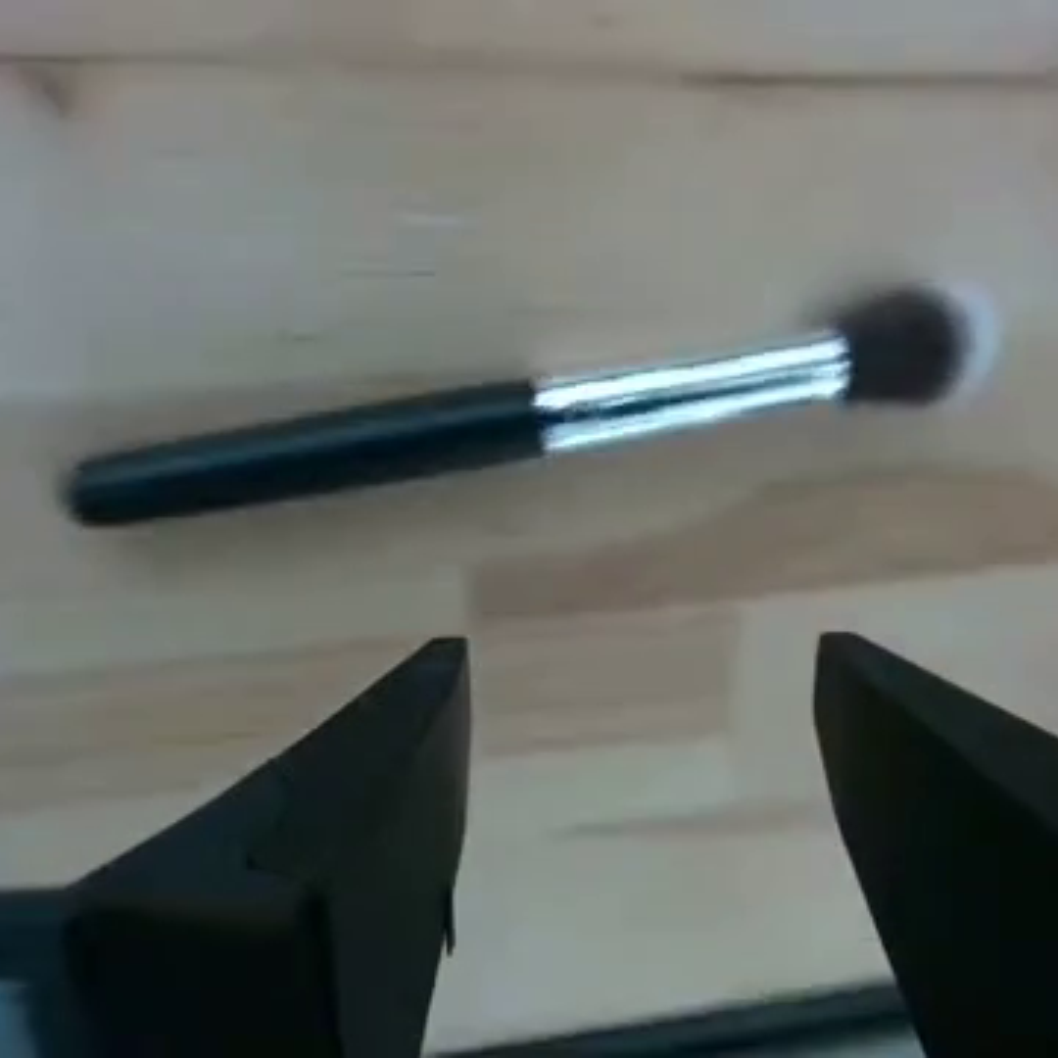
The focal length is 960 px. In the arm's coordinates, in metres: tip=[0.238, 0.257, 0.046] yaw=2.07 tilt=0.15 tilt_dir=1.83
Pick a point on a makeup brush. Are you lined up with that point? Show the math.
Makeup brush: at (906, 351)
Going straight down, the gripper lands at: (585, 507)
Error right in the picture ≈ 0.054 m
Error up in the picture ≈ 0.024 m
Picture right, in the arm's axes = (cos(yaw), sin(yaw)) = (cos(2.07), sin(2.07)) = (-0.479, 0.878)
Picture up, in the arm's axes = (-sin(yaw), cos(yaw)) = (-0.878, -0.479)
Move = error right · picture right + error up · picture up = 0.054 · (-0.479, 0.878) + 0.024 · (-0.878, -0.479) = (-0.047, 0.036) m
New position = tip + move = (0.238, 0.257) + (-0.047, 0.036) = (0.191, 0.293) m
Length of the move = √((-0.047)² + 0.036²) = 0.059 m
Lined up (within 0.02 m)? 0.059 ≥ 0.02, so no
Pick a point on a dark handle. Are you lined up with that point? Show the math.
Dark handle: at (448, 430)
Going straight down, the gripper lands at: (585, 507)
Error right in the picture ≈ -0.022 m
Error up in the picture ≈ 0.016 m
Picture right, in the arm's axes = (cos(yaw), sin(yaw)) = (cos(2.07), sin(2.07)) = (-0.479, 0.878)
Picture up, in the arm's axes = (-sin(yaw), cos(yaw)) = (-0.878, -0.479)
Move = error right · picture right + error up · picture up = -0.022 · (-0.479, 0.878) + 0.016 · (-0.878, -0.479) = (-0.004, -0.027) m
New position = tip + move = (0.238, 0.257) + (-0.004, -0.027) = (0.234, 0.230) m
Length of the move = √((-0.004)² + (-0.027)²) = 0.027 m
Lined up (within 0.02 m)? 0.027 ≥ 0.02, so no
